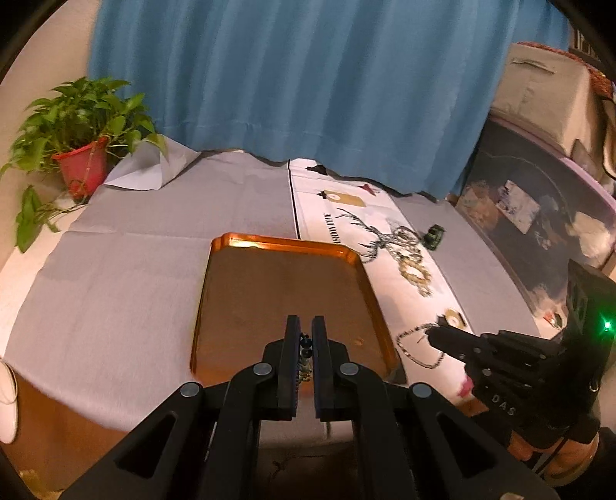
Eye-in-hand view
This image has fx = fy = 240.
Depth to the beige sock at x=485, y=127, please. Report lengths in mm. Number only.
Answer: No beige sock in this image.
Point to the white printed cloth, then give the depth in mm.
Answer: x=347, y=215, 546 mm
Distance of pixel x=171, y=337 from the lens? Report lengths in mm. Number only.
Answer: 247
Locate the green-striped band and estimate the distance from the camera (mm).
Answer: Not in the image.
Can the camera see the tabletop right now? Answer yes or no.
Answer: Yes.
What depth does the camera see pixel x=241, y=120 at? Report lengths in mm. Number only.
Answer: 581
